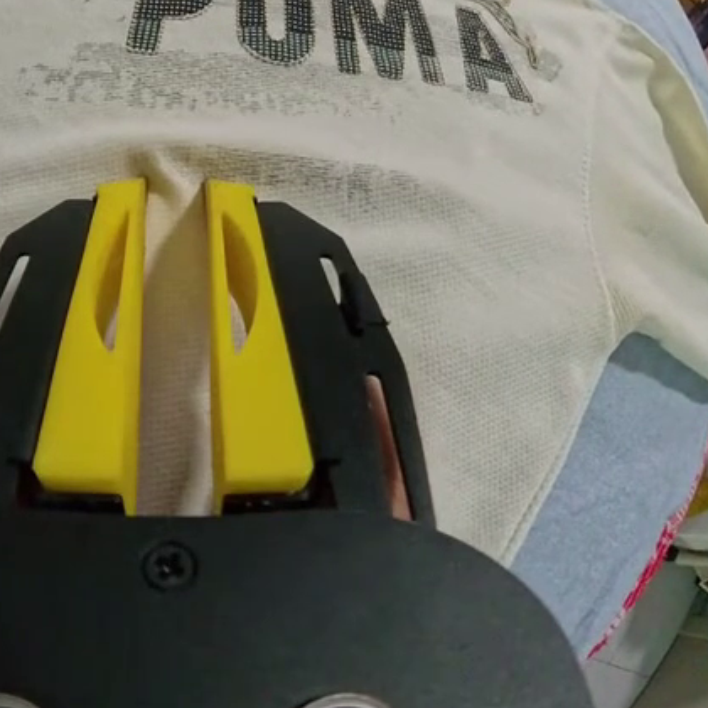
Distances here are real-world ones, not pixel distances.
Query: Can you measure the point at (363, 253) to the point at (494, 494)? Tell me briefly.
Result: ~0.114 m
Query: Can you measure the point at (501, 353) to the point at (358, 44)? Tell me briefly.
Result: ~0.161 m
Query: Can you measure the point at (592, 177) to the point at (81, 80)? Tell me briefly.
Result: ~0.273 m
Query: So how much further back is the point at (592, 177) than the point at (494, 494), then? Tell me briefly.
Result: 0.047 m farther.
